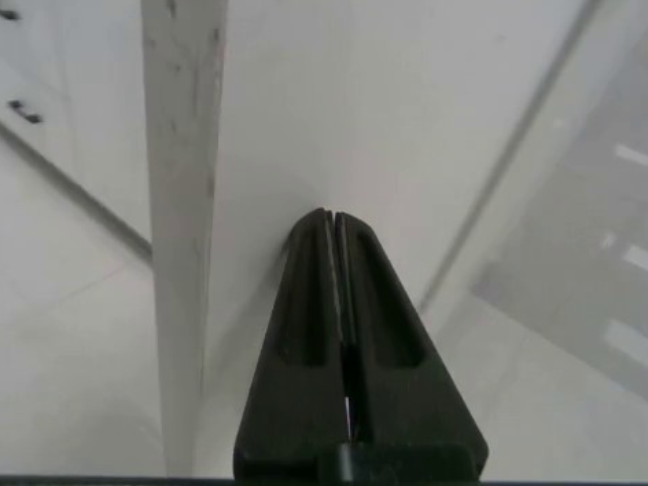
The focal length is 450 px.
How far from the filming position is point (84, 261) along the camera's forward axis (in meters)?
0.975

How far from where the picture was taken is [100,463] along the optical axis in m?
0.674

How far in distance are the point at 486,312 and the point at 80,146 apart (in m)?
1.023

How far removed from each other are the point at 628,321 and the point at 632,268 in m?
0.130

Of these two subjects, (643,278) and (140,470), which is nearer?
(140,470)

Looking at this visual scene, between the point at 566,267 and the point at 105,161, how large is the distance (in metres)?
1.008

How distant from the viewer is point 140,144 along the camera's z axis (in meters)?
0.763

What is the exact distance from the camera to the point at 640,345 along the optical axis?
100.8 centimetres

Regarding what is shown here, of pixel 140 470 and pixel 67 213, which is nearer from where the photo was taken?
pixel 140 470

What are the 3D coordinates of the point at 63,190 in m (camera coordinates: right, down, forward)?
(-0.682, -0.139, 1.144)

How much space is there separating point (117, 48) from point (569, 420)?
111.1 cm

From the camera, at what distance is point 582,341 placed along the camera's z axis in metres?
1.079

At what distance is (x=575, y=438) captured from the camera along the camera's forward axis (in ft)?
3.052

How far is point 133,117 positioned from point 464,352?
0.848m

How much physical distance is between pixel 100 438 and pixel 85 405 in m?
0.068

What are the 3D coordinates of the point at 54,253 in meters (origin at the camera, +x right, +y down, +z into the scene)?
(-0.606, 0.024, 0.978)

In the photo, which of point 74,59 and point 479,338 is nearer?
point 74,59

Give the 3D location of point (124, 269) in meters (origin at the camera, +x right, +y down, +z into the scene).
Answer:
(-0.444, 0.060, 0.981)

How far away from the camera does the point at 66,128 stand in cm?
91.0

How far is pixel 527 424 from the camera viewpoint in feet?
3.055

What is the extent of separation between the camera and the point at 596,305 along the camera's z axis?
1.026 m
